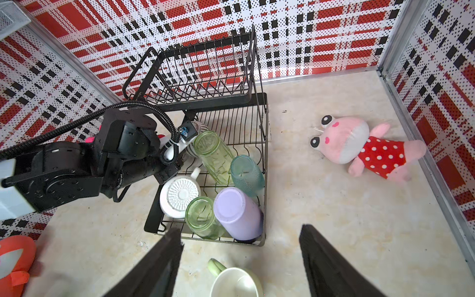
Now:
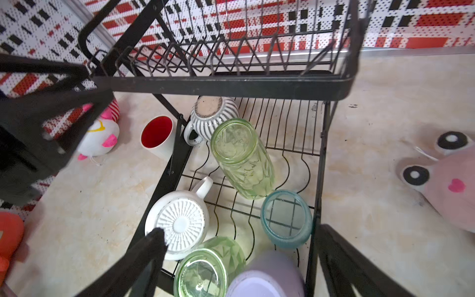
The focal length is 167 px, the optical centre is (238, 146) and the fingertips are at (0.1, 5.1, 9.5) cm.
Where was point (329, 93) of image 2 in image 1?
[242, 100]
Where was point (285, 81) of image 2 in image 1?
[225, 97]
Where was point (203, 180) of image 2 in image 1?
[194, 169]
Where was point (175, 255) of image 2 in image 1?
[182, 212]
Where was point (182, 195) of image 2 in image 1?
[182, 177]
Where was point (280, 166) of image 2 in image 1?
[242, 153]
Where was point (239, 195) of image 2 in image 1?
[218, 183]
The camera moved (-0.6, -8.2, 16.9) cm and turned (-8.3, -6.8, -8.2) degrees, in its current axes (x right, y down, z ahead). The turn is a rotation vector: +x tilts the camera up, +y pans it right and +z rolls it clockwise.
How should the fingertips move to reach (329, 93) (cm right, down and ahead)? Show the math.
Same point in image 1: (242, 100)
Lens distortion: small
Corrected for the turn = (242, 100) rotated by (8.3, 6.8, 8.2) degrees = (271, 75)
Disparity in x = 271 - 329 = -58 px
Pixels from centre = 271 - 238 = 33 px
Depth = (focal length * move right - pixels from centre * move ahead) / disparity = (167 * (-0.6) - 33 * 16.9) / (-58) = (-100.2 - 557.7) / (-58) = -657.9 / (-58) = 11.3 cm
Right of the camera: about 6.1 cm
Down from the camera: about -3.3 cm
Offset = (right, down, depth) - fingertips = (6.1, -3.3, 11.3) - (0.1, 5.1, 9.5) = (6.0, -8.4, 1.8) cm
Would closing now pinch that exact spot? no
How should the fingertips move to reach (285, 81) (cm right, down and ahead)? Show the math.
Same point in image 1: (225, 97)
Lens distortion: small, but non-square pixels can throw off triangulation
Depth: about 11.6 cm
Right of the camera: about 3.3 cm
Down from the camera: about -4.2 cm
Offset = (right, down, depth) - fingertips = (3.3, -4.2, 11.6) - (0.1, 5.1, 9.5) = (3.2, -9.3, 2.1) cm
Would closing now pinch that exact spot? no
